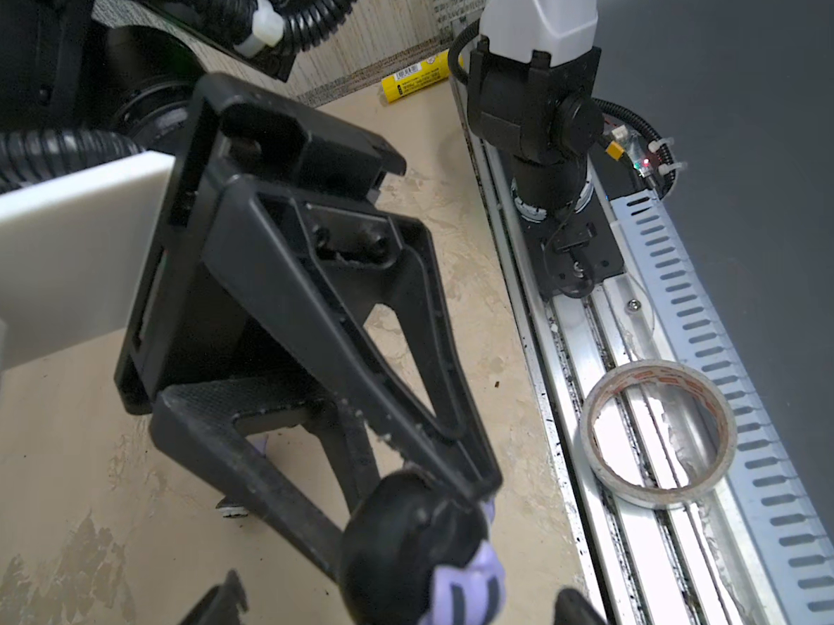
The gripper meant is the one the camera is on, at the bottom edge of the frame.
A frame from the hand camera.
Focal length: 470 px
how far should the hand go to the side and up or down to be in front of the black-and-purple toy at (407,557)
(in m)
0.003 m right and 0.013 m up in the gripper's frame.
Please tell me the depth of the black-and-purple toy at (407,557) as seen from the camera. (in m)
That's 0.091 m.
